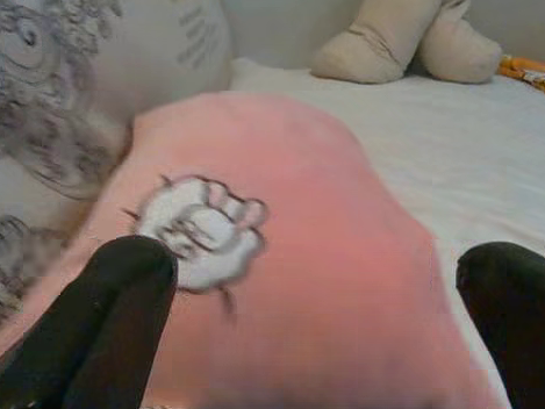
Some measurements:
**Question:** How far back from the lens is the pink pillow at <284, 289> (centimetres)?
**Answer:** Around 24.1 centimetres.

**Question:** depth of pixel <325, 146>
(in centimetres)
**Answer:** Pixel <325, 146> sits about 37.2 centimetres away.

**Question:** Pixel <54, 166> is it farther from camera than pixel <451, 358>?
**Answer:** Yes.

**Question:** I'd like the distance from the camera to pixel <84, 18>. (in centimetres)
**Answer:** About 40.1 centimetres.

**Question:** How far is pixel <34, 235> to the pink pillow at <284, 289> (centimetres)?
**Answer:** About 15.5 centimetres.

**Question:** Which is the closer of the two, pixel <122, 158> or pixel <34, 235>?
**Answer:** The closer one is pixel <34, 235>.

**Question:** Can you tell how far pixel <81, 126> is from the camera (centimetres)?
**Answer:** Pixel <81, 126> sits about 35.7 centimetres away.

